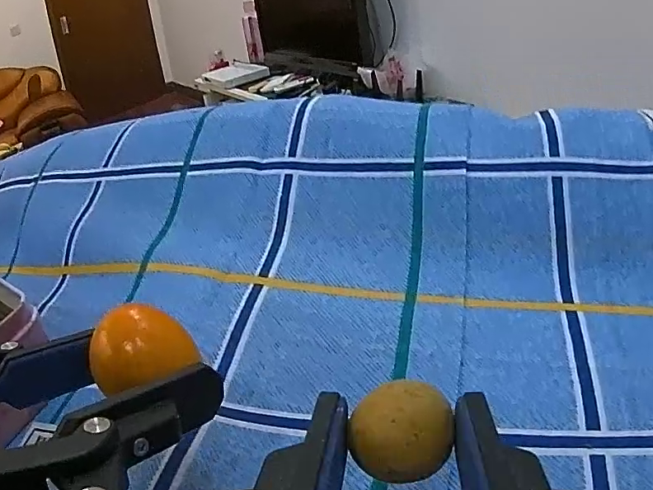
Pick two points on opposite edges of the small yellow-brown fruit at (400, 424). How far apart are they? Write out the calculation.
True span ~ 2.5 cm
Edges: (398, 379), (404, 483)
Span in the image = sqrt((404 - 398)**2 + (483 - 379)**2) = 104 px
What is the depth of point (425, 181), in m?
0.270
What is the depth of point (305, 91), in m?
1.717
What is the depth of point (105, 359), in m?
0.137
